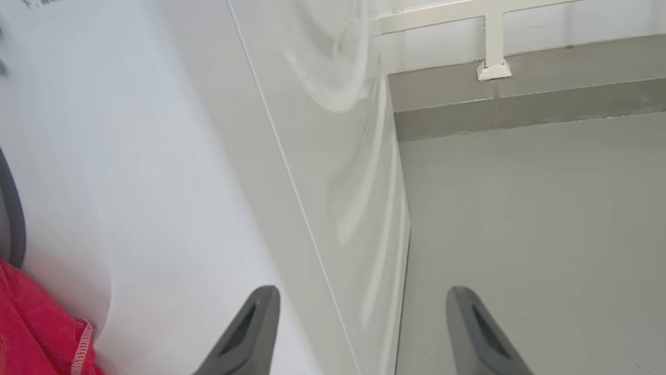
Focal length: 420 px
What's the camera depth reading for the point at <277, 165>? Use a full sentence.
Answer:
Seen from the camera, the point at <277, 165> lies at a depth of 23.8 cm.
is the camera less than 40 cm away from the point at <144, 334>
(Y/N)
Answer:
Y
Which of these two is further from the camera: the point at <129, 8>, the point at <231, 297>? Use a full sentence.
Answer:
In this photo, of the point at <129, 8> and the point at <231, 297>, the more distant one is the point at <231, 297>.
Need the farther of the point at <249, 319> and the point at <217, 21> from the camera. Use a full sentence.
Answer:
For the point at <249, 319> versus the point at <217, 21>, the deeper object is the point at <217, 21>.
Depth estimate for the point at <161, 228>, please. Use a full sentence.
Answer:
Along the camera's viewing axis, the point at <161, 228> is 21.9 cm out.
